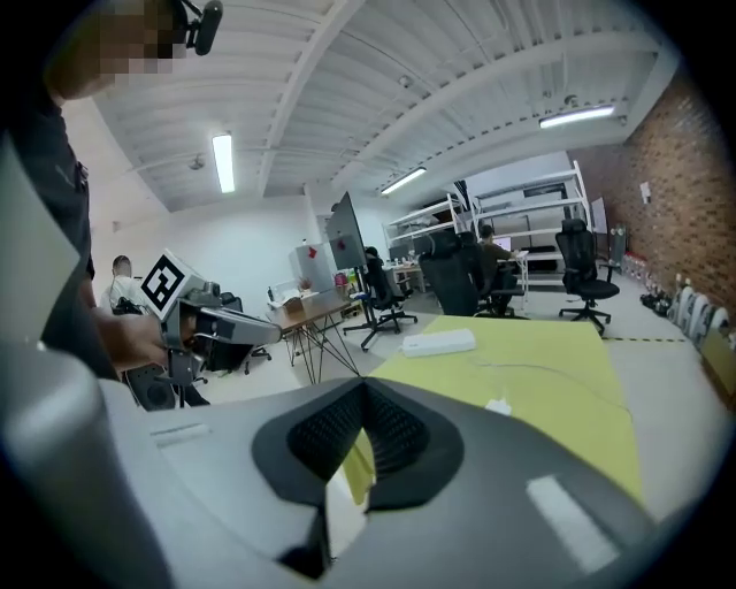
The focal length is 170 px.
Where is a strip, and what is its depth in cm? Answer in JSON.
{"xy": [437, 342], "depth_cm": 48.9}
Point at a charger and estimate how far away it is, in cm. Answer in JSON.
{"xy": [499, 406], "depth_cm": 24.4}
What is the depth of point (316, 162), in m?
2.554
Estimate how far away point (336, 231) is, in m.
2.097
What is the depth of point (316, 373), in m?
1.744
